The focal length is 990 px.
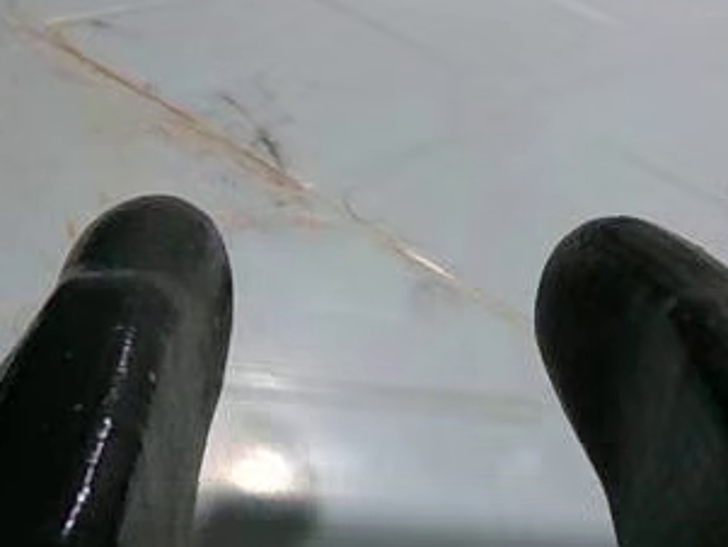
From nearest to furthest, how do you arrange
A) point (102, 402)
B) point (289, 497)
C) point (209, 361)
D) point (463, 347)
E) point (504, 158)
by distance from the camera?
point (102, 402) < point (209, 361) < point (289, 497) < point (463, 347) < point (504, 158)

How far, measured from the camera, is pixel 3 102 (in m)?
0.263

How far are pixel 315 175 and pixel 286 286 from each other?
0.172ft

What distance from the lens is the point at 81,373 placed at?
0.068 meters

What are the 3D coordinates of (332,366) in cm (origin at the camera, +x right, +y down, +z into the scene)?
(-0.7, 2.0, 21.6)

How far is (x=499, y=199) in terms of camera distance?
290mm

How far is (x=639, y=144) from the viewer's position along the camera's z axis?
1.133 ft

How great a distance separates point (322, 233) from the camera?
25.3cm

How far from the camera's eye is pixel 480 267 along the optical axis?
26.0 centimetres

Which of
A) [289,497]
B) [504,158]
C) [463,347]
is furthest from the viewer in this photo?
[504,158]

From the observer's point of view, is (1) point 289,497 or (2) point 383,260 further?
(2) point 383,260

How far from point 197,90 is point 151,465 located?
24.0 centimetres

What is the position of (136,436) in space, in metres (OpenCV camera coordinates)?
(-0.015, 0.011, 0.065)

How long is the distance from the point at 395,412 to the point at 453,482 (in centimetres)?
2.0

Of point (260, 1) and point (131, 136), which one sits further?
point (260, 1)

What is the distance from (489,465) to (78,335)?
0.475ft

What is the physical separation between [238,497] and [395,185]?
0.406 ft

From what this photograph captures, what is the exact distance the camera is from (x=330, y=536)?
188 mm

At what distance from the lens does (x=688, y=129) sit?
366mm

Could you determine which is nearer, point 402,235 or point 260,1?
point 402,235

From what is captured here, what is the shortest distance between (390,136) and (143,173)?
84 mm

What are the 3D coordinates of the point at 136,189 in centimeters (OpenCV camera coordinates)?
(-5.8, -2.1, 24.7)

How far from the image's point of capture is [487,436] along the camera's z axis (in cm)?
21.1
